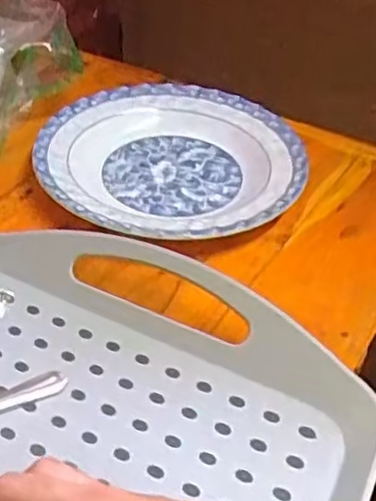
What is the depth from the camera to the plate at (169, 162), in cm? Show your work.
Opposite edges: (30, 160), (308, 160)
Real size parallel to the image plane ≈ 23.5 cm
Apparent size = 308 − 30 = 278 px
Focal length ≈ 670 px
Distance = focal length × real size ÷ apparent size = 670 × 23.5 ÷ 278 = 56.6 cm
